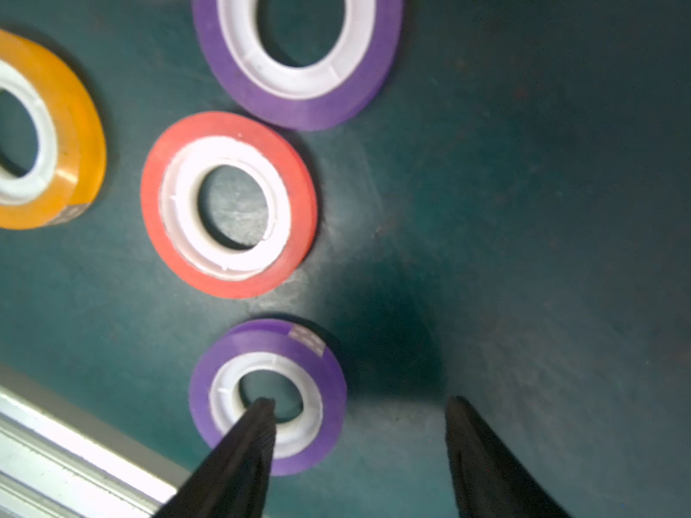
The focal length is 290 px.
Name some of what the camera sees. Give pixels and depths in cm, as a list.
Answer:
- table (557, 224): 8.9 cm

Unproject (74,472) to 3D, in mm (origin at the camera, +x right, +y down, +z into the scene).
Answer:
(-112, 82, 122)

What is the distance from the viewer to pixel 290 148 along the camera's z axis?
0.086 meters

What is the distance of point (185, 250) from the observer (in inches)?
3.63

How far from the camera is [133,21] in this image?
8.6 cm

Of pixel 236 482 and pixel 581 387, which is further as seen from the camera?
pixel 581 387

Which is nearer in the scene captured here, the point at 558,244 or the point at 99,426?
the point at 558,244

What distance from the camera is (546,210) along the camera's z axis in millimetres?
89

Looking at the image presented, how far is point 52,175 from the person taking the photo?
3.48 inches

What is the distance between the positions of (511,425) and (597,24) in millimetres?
120

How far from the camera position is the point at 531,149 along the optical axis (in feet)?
0.279

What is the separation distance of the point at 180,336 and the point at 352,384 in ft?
0.216

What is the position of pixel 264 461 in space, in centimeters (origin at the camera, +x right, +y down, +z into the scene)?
(-2.4, 5.6, 8.8)

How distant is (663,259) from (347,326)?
10.2cm

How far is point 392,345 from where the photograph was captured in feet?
0.338

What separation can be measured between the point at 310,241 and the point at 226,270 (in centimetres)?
2.9

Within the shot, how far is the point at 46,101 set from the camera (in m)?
0.083

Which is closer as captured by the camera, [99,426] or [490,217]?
[490,217]
